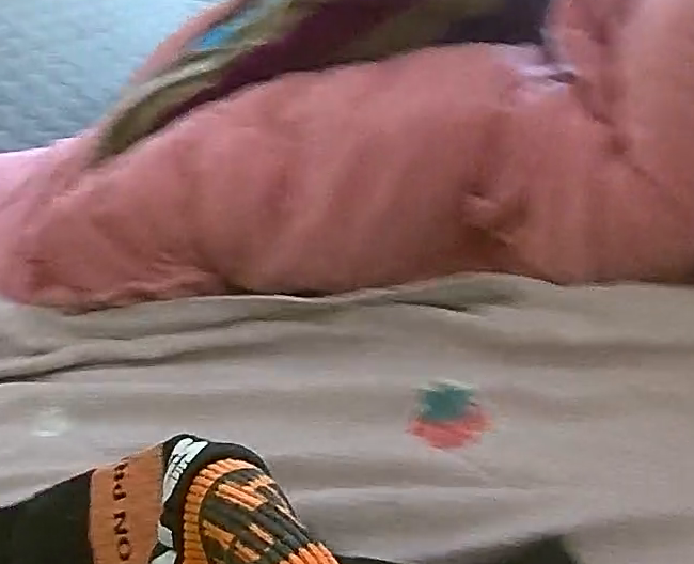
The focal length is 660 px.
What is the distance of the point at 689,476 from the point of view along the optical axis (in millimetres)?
312

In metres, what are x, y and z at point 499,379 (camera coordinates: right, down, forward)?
(0.101, 0.062, 0.424)

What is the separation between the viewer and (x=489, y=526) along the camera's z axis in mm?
305

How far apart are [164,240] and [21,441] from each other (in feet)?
0.660

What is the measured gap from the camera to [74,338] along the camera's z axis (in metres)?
0.572

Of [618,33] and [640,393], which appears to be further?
[618,33]

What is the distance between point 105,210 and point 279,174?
6.15 inches

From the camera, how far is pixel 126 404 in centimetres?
47.8

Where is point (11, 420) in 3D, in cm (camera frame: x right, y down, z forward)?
(-28.4, 10.8, 49.4)

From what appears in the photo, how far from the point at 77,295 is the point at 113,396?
13.2 cm

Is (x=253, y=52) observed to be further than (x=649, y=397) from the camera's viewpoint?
Yes

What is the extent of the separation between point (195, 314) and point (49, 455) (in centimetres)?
16.7

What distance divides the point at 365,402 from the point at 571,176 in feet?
0.698

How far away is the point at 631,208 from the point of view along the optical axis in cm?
41.2

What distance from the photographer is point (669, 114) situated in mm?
393

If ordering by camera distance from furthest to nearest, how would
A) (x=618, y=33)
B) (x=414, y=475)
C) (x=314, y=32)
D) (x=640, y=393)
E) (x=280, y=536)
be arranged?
(x=314, y=32), (x=618, y=33), (x=640, y=393), (x=414, y=475), (x=280, y=536)

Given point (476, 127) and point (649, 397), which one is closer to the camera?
point (649, 397)

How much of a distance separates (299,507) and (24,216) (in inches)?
22.16

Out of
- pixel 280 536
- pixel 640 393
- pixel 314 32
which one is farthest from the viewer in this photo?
pixel 314 32

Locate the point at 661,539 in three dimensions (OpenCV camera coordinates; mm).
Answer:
(158, 116, 277)

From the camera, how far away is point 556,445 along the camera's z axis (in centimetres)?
35.7

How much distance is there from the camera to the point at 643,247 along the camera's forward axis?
42.3 cm

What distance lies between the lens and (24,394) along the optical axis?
51.2 cm
